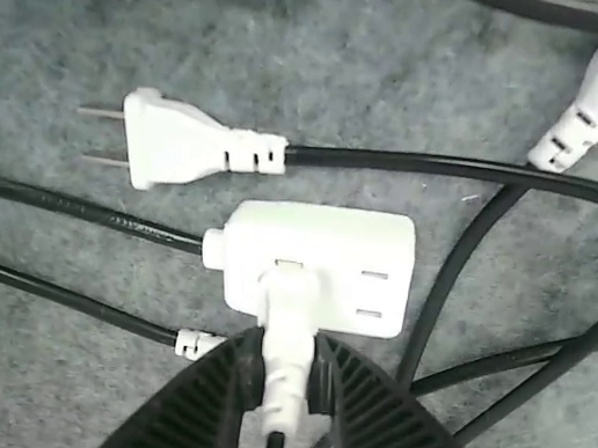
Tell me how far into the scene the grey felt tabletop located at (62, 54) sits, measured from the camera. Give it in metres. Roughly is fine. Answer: I'd estimate 0.13m.
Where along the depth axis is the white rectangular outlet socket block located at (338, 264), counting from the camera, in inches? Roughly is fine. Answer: It's 5in away.
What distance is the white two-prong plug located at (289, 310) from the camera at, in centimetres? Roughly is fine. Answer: Looks like 13cm.
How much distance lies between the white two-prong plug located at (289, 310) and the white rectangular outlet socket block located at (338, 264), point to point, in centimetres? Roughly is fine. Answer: approx 2cm
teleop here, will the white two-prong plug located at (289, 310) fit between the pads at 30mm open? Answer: yes
